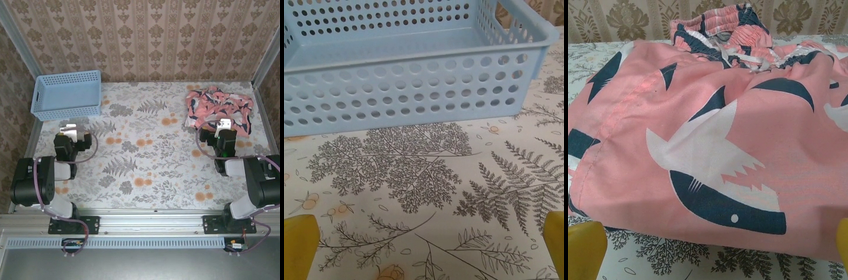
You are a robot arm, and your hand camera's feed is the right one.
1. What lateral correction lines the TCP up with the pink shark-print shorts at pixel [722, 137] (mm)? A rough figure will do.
right by 2 mm
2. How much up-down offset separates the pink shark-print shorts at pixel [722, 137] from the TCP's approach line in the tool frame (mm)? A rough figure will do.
up by 18 mm
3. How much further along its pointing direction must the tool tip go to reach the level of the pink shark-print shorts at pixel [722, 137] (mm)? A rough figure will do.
53 mm
